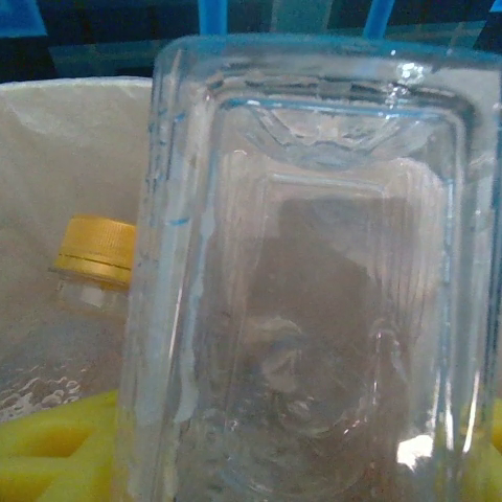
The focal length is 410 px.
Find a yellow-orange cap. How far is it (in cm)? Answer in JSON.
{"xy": [96, 250], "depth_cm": 11.3}
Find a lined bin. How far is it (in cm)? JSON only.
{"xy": [37, 146], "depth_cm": 13.4}
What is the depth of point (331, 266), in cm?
7.2
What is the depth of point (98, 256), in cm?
11.3
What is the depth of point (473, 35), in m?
0.315
